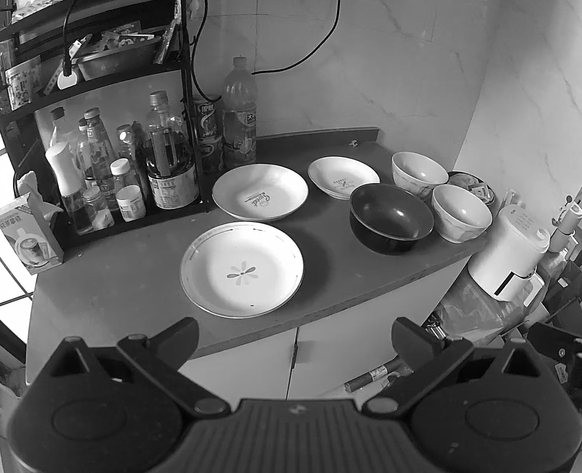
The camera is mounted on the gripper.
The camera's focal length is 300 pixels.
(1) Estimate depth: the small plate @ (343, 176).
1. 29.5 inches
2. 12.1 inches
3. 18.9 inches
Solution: 1
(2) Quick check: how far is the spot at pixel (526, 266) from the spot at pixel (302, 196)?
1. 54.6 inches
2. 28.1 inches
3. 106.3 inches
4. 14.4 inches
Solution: 2
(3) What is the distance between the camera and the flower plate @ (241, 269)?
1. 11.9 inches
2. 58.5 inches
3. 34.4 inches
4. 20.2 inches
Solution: 4
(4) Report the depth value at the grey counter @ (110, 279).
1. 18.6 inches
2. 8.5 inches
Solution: 1
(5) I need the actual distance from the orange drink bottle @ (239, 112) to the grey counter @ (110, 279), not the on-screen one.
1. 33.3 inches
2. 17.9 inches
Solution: 2
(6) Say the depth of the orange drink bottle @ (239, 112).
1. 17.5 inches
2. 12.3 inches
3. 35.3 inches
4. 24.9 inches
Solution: 4
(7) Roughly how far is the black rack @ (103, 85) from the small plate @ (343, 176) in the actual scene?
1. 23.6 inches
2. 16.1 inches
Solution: 1
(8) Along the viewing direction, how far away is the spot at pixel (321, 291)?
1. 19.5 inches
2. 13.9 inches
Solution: 1
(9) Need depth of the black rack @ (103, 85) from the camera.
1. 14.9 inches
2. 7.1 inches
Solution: 1
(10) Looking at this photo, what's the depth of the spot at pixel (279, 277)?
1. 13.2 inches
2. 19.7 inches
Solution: 2
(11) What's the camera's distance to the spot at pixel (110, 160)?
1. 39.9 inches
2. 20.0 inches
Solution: 2
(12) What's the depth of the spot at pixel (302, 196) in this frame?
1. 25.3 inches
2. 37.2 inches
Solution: 1
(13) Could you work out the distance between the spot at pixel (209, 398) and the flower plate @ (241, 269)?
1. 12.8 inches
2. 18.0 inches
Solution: 2
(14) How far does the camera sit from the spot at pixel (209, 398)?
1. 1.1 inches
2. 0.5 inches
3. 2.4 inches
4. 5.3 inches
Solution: 3
